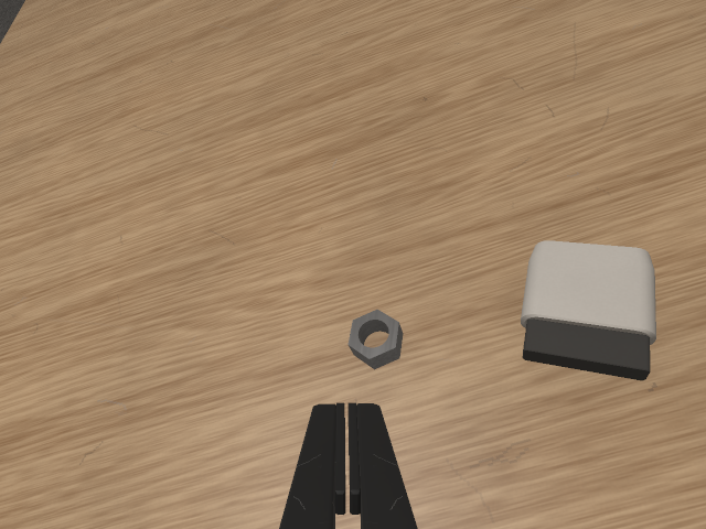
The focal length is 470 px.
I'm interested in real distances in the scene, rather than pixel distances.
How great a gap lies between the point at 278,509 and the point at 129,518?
0.167 ft

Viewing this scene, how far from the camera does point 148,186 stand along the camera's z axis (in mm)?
252

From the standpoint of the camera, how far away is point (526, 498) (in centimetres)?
12.7

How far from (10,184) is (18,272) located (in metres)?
0.09

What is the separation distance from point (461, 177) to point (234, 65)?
0.620ft

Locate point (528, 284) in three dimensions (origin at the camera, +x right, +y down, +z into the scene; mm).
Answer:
(55, 6, 153)

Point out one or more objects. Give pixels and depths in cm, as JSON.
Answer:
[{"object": "nut", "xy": [373, 326], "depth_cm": 16.4}, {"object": "plug", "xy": [590, 308], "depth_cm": 14.2}]

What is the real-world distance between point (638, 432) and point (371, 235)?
0.359 feet

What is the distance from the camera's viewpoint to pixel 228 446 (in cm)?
15.5

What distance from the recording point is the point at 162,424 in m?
0.17

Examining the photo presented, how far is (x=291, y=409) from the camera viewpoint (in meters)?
0.16

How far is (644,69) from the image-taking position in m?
0.21

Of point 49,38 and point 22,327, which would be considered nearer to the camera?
point 22,327

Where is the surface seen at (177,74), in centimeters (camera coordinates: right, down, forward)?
(-12.2, -13.1, 32.1)

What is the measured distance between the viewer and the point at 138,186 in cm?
25.5

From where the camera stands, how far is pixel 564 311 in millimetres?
143
